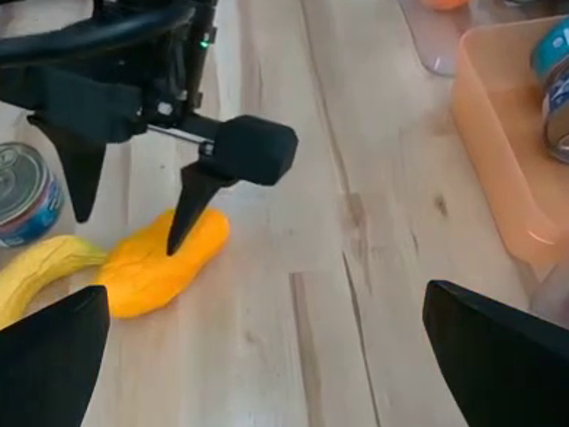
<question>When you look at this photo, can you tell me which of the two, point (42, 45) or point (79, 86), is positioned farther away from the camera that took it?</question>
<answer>It would be point (79, 86).</answer>
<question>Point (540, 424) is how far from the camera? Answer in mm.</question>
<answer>About 77 mm from the camera.</answer>
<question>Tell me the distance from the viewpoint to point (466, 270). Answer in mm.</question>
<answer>It's about 364 mm away.</answer>
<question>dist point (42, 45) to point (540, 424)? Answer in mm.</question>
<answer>About 195 mm apart.</answer>
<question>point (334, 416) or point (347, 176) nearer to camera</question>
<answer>Pretty sure it's point (334, 416).</answer>
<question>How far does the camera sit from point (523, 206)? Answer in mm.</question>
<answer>I'd say 330 mm.</answer>
